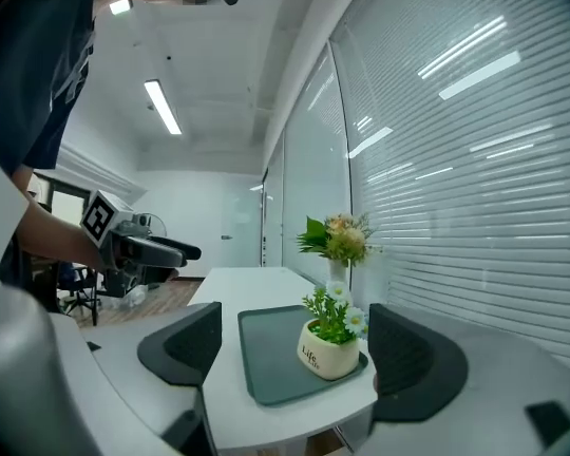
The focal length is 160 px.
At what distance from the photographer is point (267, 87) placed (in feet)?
6.993

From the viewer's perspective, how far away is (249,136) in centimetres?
344.8

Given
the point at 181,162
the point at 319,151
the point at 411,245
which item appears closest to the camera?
the point at 411,245

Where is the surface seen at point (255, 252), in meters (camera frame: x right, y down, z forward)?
(-0.626, 0.534, 3.402)

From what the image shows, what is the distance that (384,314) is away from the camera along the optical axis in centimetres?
6.3

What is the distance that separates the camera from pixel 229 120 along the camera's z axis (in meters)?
2.881

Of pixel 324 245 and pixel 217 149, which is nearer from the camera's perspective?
pixel 324 245

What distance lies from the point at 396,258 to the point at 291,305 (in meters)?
0.362

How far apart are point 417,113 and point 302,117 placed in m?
1.116

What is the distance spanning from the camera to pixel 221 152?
3.302m

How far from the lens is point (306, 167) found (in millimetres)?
1106

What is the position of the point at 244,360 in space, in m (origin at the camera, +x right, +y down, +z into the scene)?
(-0.083, 0.259, 0.260)

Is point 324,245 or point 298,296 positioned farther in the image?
point 298,296

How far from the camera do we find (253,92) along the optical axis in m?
2.204

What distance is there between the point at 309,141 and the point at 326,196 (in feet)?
1.681

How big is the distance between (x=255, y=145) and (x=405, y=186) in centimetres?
374.2

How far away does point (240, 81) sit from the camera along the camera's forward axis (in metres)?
1.981

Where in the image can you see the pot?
(338, 361)
